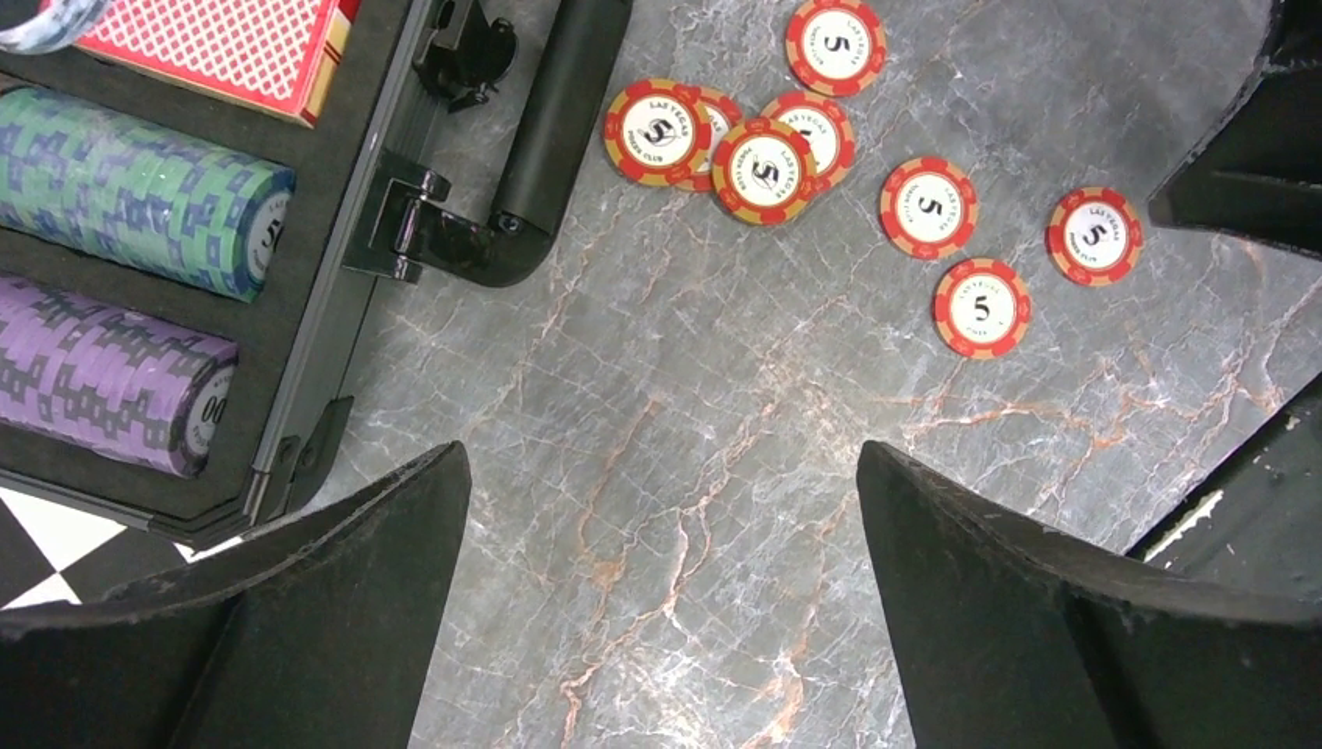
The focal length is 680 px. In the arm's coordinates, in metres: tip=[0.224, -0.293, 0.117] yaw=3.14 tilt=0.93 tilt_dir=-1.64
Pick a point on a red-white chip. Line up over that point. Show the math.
Red-white chip: at (823, 42)
Where the gripper would land: (642, 438)
Gap right in the picture ≈ 0.071 m
Gap up in the picture ≈ 0.151 m
Picture right, in the arm's axes = (cos(yaw), sin(yaw)) = (cos(3.14), sin(3.14)) = (-1.000, 0.002)
Picture up, in the arm's axes = (-sin(yaw), cos(yaw)) = (-0.002, -1.000)
Move = gap right * picture right + gap up * picture up = 0.071 * (-1.000, 0.002) + 0.151 * (-0.002, -1.000) = (-0.071, -0.151) m
Target = tip + move = (0.224, -0.293) + (-0.071, -0.151) = (0.153, -0.444) m
Length of the move = sqrt((-0.071)^2 + (-0.151)^2) = 0.167 m
Lined up to begin with (within 0.02 m)? 0.167 >= 0.02, so no
